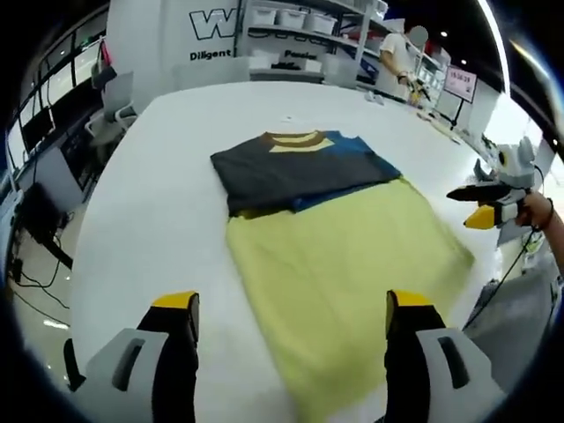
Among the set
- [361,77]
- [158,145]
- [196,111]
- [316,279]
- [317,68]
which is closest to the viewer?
[316,279]

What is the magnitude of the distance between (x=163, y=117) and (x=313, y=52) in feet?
9.14

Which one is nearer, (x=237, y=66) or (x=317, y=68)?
(x=237, y=66)

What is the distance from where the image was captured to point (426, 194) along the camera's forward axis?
31.9 centimetres

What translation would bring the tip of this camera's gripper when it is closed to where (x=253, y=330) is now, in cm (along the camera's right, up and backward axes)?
(-2.8, -5.8, -1.9)

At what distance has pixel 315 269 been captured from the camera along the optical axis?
7.57 inches

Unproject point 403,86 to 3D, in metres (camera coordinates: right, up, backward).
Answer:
(0.990, 1.058, -1.087)

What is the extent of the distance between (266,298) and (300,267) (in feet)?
0.16

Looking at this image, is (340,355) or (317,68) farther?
(317,68)

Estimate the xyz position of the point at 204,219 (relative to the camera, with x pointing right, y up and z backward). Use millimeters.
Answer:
(-102, -10, -218)

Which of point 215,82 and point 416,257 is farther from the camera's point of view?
point 215,82

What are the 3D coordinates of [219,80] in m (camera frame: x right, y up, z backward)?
(-0.367, 0.721, -0.797)

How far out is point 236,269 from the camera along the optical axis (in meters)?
0.18

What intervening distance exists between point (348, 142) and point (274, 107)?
273mm

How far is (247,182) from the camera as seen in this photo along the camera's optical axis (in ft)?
0.83

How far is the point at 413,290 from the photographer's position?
7.11 inches

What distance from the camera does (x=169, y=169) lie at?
274 mm

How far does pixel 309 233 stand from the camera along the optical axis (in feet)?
0.73

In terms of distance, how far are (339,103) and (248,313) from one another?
0.79 m

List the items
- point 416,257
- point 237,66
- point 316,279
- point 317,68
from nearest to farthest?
point 316,279
point 416,257
point 237,66
point 317,68

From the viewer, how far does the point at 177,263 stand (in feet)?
0.57

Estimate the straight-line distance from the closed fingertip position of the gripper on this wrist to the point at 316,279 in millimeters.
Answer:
72

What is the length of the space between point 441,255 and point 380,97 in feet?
3.37

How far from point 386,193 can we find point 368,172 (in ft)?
0.17

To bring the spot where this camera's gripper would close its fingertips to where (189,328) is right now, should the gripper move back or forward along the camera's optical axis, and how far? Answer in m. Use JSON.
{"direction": "back", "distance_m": 0.057}

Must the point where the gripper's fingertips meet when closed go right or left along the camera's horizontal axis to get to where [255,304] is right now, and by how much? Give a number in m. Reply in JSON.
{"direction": "left", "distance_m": 0.027}

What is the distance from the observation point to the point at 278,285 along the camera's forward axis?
176mm
